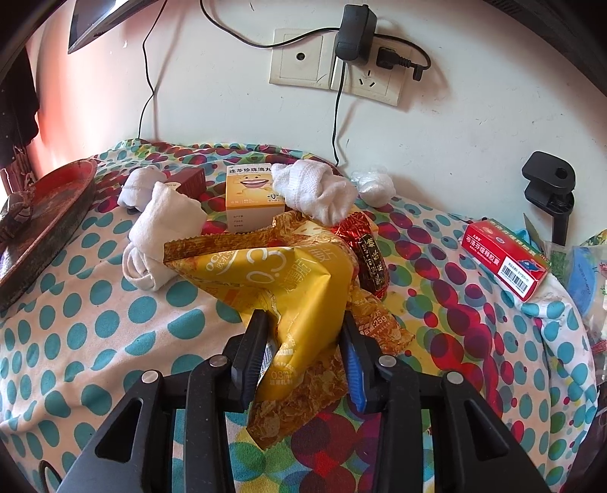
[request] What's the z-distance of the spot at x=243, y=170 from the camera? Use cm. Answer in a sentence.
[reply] That's 23.2 cm.
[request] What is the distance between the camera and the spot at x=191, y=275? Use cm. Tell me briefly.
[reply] 10.5 cm, roughly.
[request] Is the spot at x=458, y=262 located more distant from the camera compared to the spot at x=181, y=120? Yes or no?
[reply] no
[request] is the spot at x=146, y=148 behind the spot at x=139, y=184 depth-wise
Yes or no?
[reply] yes
